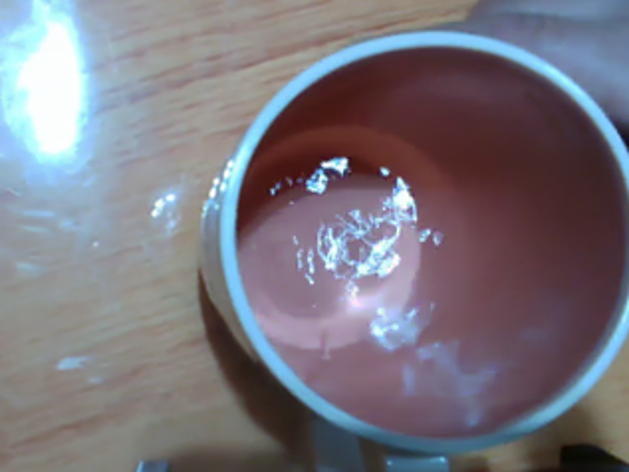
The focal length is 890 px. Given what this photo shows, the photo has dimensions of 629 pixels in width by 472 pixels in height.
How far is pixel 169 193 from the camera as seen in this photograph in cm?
26.5

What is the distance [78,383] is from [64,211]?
2.01 inches

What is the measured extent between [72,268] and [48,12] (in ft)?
0.249

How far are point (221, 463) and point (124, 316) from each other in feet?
0.173

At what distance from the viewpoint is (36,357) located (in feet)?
0.834

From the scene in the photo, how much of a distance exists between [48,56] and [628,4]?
15.8 cm

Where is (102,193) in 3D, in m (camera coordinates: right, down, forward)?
(-0.063, -0.013, 0.261)

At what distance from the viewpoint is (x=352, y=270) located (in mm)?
263

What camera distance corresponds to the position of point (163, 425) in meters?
0.262

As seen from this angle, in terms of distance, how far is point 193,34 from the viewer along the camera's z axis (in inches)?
10.58

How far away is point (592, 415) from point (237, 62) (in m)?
0.156

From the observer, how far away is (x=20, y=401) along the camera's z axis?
253 mm

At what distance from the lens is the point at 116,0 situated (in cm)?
26.4

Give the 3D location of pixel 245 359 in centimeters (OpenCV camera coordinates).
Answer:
(-2.1, 3.7, 26.9)

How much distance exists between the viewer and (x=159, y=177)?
0.869 ft

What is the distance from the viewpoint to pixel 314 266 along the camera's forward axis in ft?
0.850

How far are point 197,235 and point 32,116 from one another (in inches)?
2.36

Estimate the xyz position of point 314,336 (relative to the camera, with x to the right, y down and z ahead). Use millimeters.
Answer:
(0, 29, 256)
